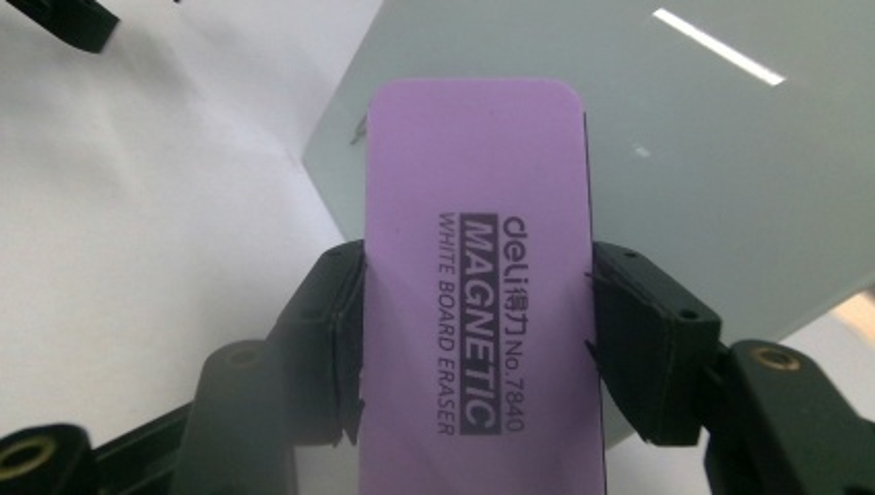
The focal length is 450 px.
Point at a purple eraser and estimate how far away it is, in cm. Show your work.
Location: (481, 419)
Edge pixels: (366, 286), (589, 286)
Apparent size = 589 − 366 = 223 px
True size ≈ 4.1 cm
Depth = focal length × true size / apparent size = 450 × 4.1 / 223 = 8.3 cm
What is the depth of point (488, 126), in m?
0.089
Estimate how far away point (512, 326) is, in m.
0.081
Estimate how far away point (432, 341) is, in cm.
8.1
